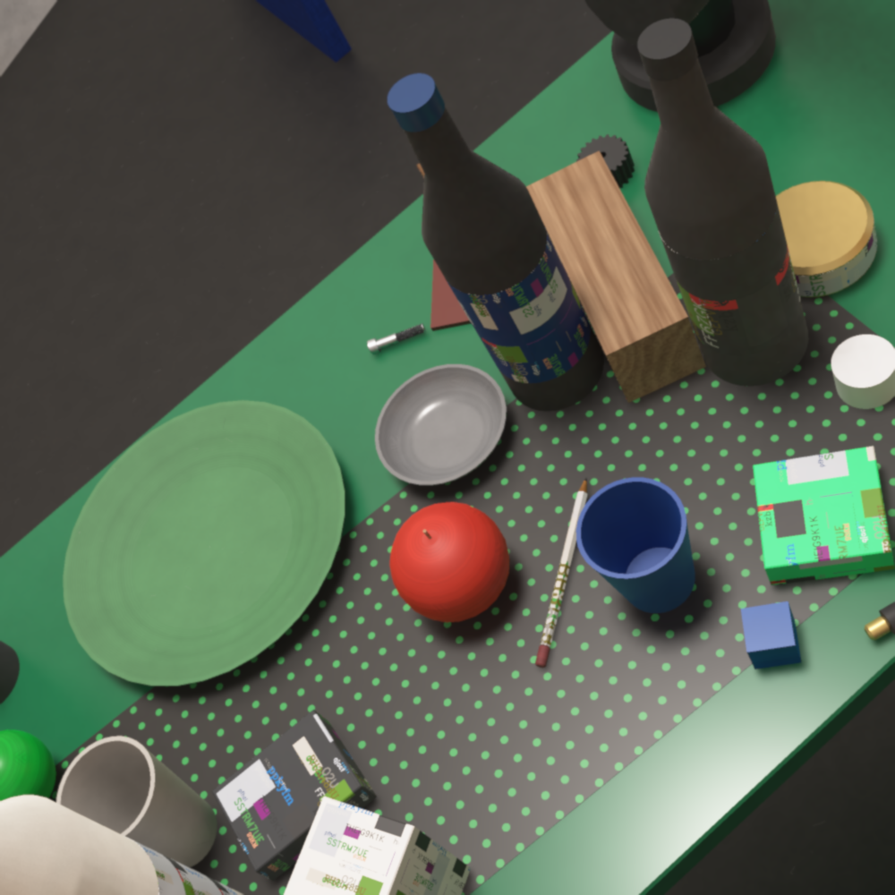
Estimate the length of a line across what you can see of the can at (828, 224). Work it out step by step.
Real size ≈ 8.4 cm
Opposite edges: (818, 181), (844, 288)
Size in pixels = √((844 − 818)² + (288 − 181)²) = 110 px
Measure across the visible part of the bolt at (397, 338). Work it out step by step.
Real size ≈ 4.8 cm
Opposite edges: (369, 348), (425, 329)
Size in pixels = √((425 − 369)² + (348 − 329)²) = 59 px
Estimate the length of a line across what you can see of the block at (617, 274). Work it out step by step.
Real size ≈ 6.1 cm
Opposite edges: (577, 294), (655, 257)
Size in pixels = √((655 − 577)² + (294 − 257)²) = 86 px
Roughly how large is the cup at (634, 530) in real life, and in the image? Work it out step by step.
Real size ≈ 9.3 cm
Opposite edges: (596, 492), (692, 589)
Size in pixels = √((692 − 596)² + (589 − 492)²) = 136 px
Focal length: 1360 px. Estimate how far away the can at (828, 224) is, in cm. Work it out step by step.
Distance from the camera = focal length × real size ÷ size in pixels = 1360 × 8.4 ÷ 110 = 103.9 cm
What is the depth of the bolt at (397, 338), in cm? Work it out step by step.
Distance from the camera = focal length × real size ÷ size in pixels = 1360 × 4.8 ÷ 59 = 110.6 cm
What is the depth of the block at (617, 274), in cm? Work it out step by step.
Distance from the camera = focal length × real size ÷ size in pixels = 1360 × 6.1 ÷ 86 = 96.5 cm
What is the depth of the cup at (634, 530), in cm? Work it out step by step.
Distance from the camera = focal length × real size ÷ size in pixels = 1360 × 9.3 ÷ 136 = 93.0 cm
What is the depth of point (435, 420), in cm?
104.9
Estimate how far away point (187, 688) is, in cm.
101.0
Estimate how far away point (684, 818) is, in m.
0.834
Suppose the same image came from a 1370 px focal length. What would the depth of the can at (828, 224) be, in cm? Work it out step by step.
Distance from the camera = focal length × real size ÷ size in pixels = 1370 × 8.4 ÷ 110 = 104.6 cm
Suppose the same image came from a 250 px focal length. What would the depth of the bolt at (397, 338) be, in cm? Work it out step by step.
Distance from the camera = focal length × real size ÷ size in pixels = 250 × 4.8 ÷ 59 = 20.3 cm
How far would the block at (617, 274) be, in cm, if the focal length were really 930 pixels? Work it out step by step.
Distance from the camera = focal length × real size ÷ size in pixels = 930 × 6.1 ÷ 86 = 66.0 cm
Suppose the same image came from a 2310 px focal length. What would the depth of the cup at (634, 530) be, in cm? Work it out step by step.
Distance from the camera = focal length × real size ÷ size in pixels = 2310 × 9.3 ÷ 136 = 158.0 cm
